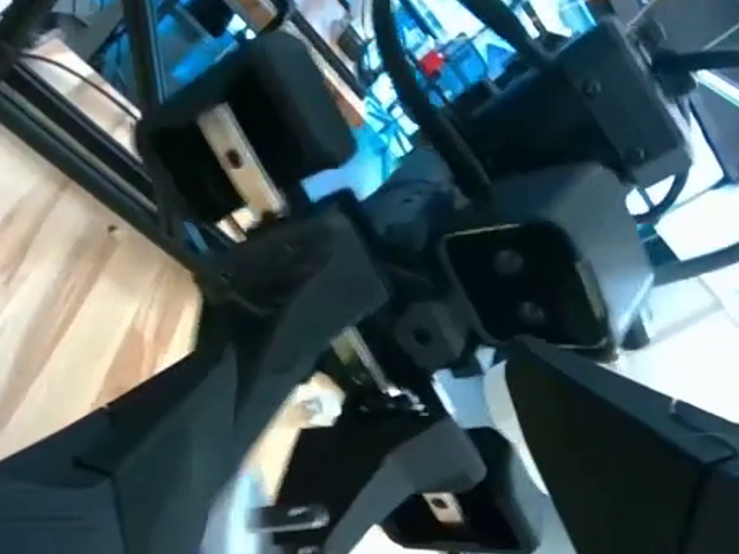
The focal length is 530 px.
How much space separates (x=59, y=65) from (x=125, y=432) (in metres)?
0.634

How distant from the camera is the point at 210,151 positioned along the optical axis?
6.41 inches

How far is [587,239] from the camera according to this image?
14.4 cm

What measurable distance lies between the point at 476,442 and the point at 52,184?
0.465m

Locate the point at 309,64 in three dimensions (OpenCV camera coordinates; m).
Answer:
(-0.016, -0.056, 0.139)

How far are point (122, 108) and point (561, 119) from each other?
22.63 inches

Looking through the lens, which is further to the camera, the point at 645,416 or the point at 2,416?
the point at 2,416

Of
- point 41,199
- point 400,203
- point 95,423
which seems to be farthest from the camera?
point 41,199

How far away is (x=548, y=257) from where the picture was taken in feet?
0.476

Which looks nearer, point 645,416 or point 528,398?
point 645,416

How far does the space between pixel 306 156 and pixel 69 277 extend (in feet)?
1.269

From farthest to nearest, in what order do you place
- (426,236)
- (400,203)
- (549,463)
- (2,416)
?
1. (2,416)
2. (400,203)
3. (426,236)
4. (549,463)

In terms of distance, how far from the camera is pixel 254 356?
122 mm

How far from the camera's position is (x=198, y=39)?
244.0cm

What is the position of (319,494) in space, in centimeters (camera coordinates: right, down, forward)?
(-1.4, 6.1, 14.7)

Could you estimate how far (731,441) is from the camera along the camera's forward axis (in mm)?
67

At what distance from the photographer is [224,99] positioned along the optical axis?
0.459ft

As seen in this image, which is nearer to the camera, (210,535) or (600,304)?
(210,535)

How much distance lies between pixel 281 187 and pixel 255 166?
0.034ft

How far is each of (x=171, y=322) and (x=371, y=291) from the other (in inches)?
16.39

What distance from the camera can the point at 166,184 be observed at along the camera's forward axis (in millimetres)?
158

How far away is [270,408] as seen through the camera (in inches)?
4.76

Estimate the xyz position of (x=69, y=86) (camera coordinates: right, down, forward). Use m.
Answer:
(-0.327, -0.207, 0.552)
